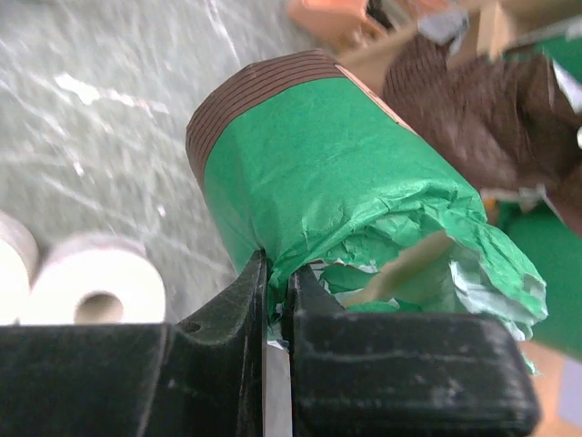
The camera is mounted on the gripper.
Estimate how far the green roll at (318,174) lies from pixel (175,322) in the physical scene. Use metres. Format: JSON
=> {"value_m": 0.096}
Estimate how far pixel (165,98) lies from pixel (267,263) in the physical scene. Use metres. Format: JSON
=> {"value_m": 0.351}
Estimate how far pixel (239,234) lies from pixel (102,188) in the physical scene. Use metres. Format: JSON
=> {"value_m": 0.306}
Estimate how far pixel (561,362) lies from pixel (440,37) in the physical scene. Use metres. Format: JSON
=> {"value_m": 0.351}
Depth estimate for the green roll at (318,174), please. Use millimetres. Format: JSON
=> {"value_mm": 124}
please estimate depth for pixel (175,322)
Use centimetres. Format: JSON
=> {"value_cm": 3.3}
